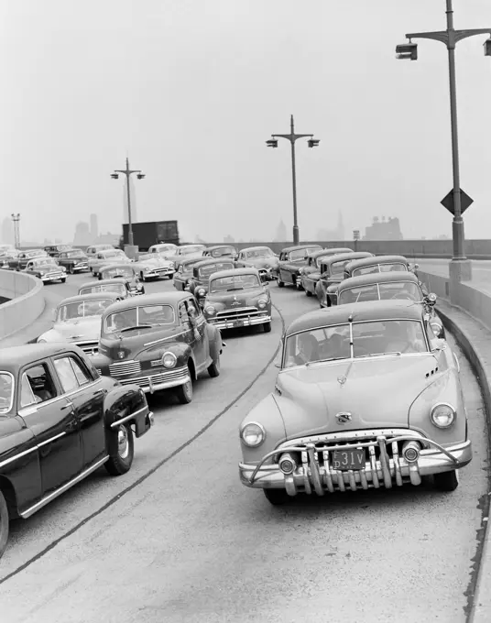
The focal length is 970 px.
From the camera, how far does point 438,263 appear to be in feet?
157

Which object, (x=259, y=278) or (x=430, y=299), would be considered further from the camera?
(x=259, y=278)

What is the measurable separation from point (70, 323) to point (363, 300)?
5.93 metres

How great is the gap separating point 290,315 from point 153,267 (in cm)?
2288

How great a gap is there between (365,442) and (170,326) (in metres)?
8.11

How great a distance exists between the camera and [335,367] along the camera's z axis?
355 inches

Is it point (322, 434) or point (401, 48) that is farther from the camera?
point (401, 48)

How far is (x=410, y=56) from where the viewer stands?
2467cm

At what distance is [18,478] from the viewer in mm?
7891

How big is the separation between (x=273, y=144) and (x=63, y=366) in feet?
136

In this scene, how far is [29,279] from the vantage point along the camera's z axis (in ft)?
154

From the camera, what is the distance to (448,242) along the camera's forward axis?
53.8m

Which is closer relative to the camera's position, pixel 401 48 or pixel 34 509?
pixel 34 509

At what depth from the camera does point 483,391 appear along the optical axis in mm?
12836

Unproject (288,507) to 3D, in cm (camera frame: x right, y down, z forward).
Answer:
(37, 172, 848)

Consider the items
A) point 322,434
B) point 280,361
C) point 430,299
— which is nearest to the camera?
point 322,434

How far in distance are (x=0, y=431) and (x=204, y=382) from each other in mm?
9050

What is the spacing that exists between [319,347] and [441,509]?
2.26 m

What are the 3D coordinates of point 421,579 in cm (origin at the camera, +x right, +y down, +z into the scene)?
(116, 176, 634)

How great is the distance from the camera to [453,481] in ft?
27.0

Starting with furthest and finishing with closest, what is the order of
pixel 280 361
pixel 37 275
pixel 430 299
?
pixel 37 275, pixel 430 299, pixel 280 361

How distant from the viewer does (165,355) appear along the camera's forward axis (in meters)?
14.5

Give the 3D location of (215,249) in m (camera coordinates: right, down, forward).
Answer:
(-1.32, -2.74, 42.78)
